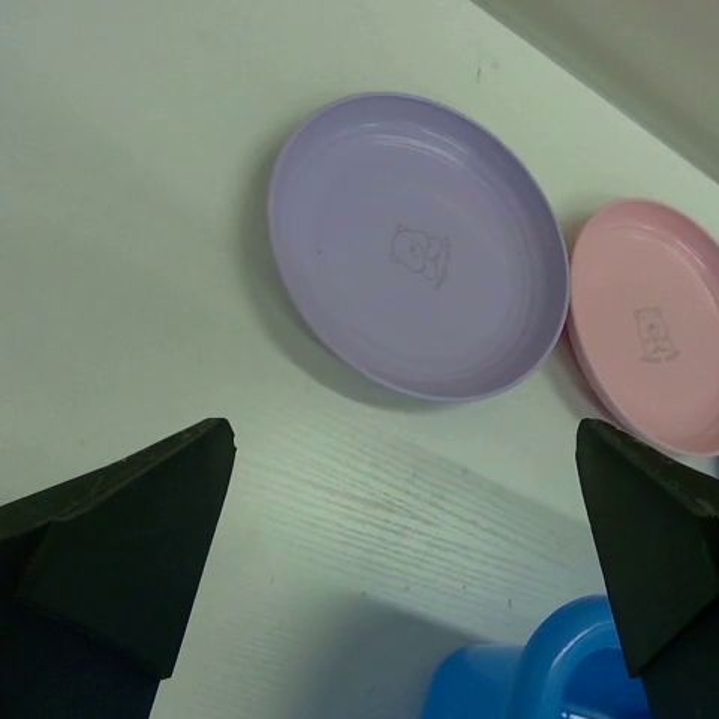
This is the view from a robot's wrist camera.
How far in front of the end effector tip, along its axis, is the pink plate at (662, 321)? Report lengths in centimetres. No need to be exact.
Looks like 23 cm.
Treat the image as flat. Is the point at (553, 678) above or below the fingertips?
In the image, the point at (553, 678) is below the fingertips.
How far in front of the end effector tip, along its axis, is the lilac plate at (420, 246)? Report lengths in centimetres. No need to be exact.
Looks like 21 cm.
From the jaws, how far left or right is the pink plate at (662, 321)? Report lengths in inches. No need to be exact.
7 in right to line up with the pink plate at (662, 321).
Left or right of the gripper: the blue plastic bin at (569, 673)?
Confirmed: right.
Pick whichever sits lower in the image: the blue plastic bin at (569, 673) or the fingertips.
The blue plastic bin at (569, 673) is lower in the image.
